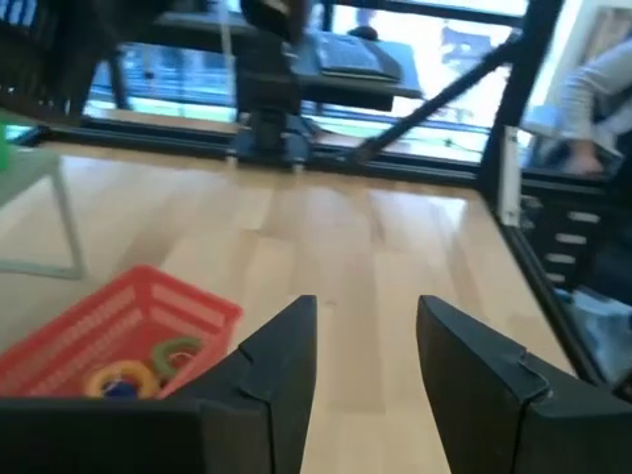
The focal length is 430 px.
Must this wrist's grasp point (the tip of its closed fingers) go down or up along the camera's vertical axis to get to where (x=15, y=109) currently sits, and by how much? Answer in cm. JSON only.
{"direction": "up", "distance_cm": 7.4}

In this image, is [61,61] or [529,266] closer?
[61,61]

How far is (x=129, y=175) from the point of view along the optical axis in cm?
62.6

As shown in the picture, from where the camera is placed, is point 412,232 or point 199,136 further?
point 199,136

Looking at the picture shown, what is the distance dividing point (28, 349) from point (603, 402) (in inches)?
13.52

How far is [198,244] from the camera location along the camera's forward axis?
1.663 ft

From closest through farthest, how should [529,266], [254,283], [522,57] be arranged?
[254,283] → [529,266] → [522,57]

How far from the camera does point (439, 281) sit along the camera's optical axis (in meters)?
0.489

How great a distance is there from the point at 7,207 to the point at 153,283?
0.967ft

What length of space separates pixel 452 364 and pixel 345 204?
54.2 centimetres

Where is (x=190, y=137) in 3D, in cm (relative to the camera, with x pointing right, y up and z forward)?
(-21.2, 16.8, 72.6)

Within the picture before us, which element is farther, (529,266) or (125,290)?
(529,266)

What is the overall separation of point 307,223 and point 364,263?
0.105 metres

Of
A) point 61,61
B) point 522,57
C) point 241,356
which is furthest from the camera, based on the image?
point 522,57

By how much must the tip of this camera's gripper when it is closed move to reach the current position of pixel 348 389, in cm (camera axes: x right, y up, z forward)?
(1.4, -10.8, 24.8)

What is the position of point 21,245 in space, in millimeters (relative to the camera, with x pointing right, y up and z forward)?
(-324, -9, 473)

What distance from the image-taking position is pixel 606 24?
2.403 metres

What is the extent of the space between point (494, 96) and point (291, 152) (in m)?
0.320

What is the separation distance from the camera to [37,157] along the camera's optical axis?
357 millimetres

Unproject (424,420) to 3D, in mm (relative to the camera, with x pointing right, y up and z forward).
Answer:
(87, -148, 338)

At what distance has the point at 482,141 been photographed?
2.239 ft

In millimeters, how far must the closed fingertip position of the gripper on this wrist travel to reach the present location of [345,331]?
311

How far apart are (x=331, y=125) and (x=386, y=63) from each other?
0.346 meters

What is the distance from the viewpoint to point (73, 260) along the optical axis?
427mm

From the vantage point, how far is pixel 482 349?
74 mm

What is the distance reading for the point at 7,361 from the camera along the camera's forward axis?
28.5 cm

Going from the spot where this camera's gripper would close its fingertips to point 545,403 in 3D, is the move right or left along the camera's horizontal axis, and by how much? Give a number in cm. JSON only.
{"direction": "right", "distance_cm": 1.8}
